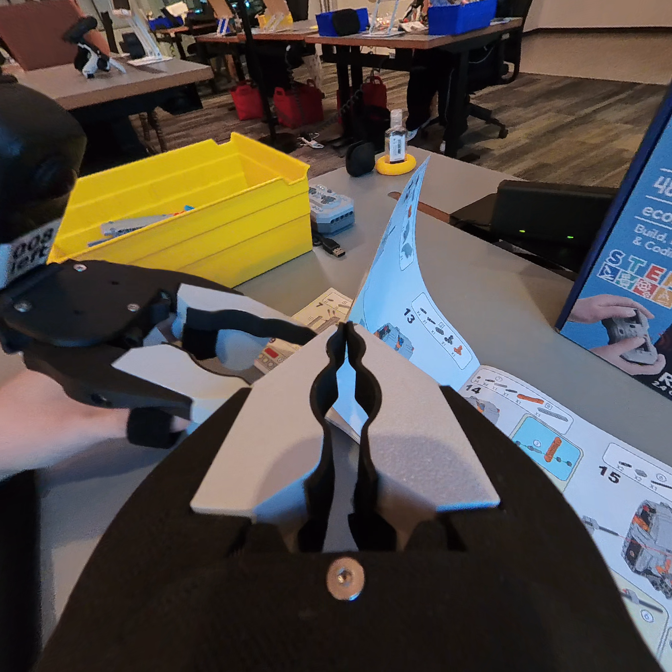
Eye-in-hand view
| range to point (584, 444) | 20.9 cm |
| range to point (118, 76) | 132.3 cm |
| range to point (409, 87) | 252.2 cm |
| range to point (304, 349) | 11.4 cm |
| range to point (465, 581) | 4.7 cm |
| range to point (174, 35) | 463.5 cm |
